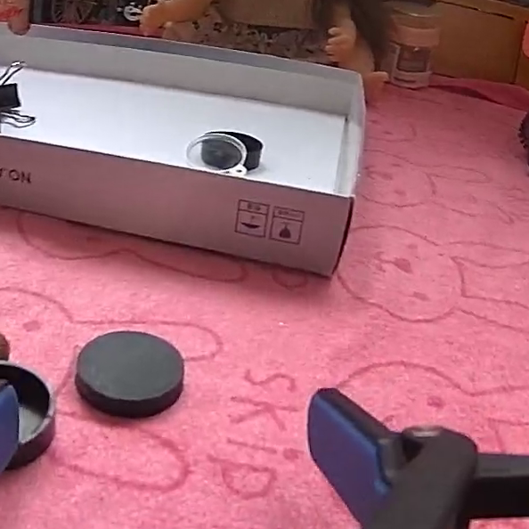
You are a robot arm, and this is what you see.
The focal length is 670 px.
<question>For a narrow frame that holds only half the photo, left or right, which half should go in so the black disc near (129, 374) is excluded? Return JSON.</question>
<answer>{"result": "right"}</answer>
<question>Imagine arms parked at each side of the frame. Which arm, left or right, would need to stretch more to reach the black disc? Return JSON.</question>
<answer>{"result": "right"}</answer>
